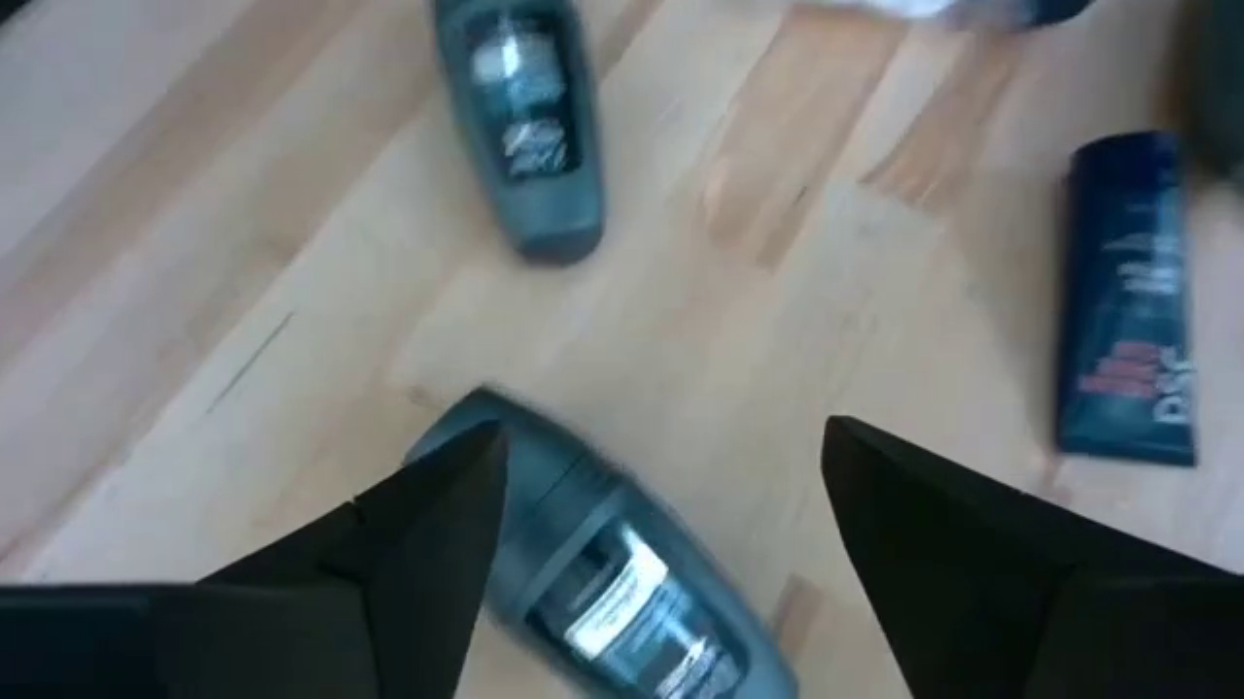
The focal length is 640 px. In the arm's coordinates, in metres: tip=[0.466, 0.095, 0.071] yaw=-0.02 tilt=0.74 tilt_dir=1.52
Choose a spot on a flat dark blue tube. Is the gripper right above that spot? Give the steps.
Flat dark blue tube: at (1126, 294)
Spot straight below the gripper: (658, 491)
Offset right in the picture: about 0.148 m
Offset up in the picture: about 0.063 m
Picture right, in the arm's axes = (cos(yaw), sin(yaw)) = (cos(-0.02), sin(-0.02)) = (1.000, -0.020)
Picture up, in the arm's axes = (-sin(yaw), cos(yaw)) = (0.020, 1.000)
Move = offset right * picture right + offset up * picture up = 0.148 * (1.000, -0.020) + 0.063 * (0.020, 1.000) = (0.149, 0.060) m
New position = tip + move = (0.466, 0.095) + (0.149, 0.060) = (0.615, 0.155) m
Distance to move = sqrt(0.149^2 + 0.060^2) = 0.161 m
Lined up (within 0.02 m)? 0.161 >= 0.02, so no
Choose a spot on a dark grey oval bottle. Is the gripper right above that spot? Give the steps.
Dark grey oval bottle: at (605, 581)
Spot straight below the gripper: (658, 491)
Offset right in the picture: about -0.013 m
Offset up in the picture: about -0.020 m
Picture right, in the arm's axes = (cos(yaw), sin(yaw)) = (cos(-0.02), sin(-0.02)) = (1.000, -0.020)
Picture up, in the arm's axes = (-sin(yaw), cos(yaw)) = (0.020, 1.000)
Move = offset right * picture right + offset up * picture up = -0.013 * (1.000, -0.020) + (-0.020) * (0.020, 1.000) = (-0.013, -0.020) m
New position = tip + move = (0.466, 0.095) + (-0.013, -0.020) = (0.453, 0.075) m
Distance to move = sqrt((-0.013)^2 + (-0.020)^2) = 0.024 m
Lined up (within 0.02 m)? 0.024 >= 0.02, so no
